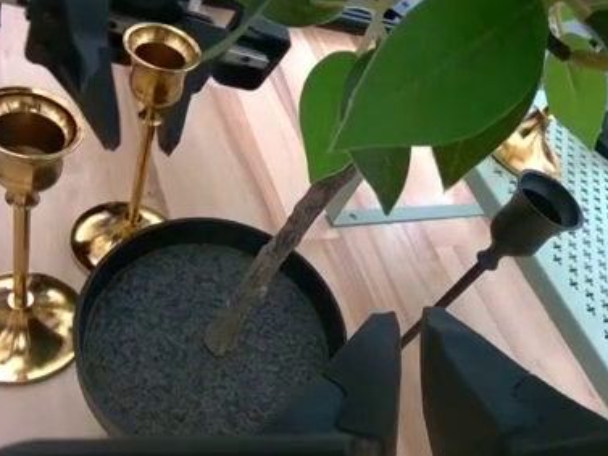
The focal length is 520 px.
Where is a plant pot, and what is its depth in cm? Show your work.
Location: (165, 390)
Endpoints: (74, 327), (344, 327)
Size in the image = 344 - 74 = 270 px
Real size ≈ 12.1 cm
Depth = focal length · real size / size in the image = 520 · 12.1 / 270 = 23.3 cm
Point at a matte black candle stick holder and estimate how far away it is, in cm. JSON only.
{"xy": [541, 213], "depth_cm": 21.2}
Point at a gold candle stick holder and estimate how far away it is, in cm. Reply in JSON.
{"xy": [7, 332], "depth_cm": 27.4}
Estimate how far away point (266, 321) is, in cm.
26.2
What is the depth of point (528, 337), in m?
0.47
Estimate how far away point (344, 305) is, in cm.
40.1
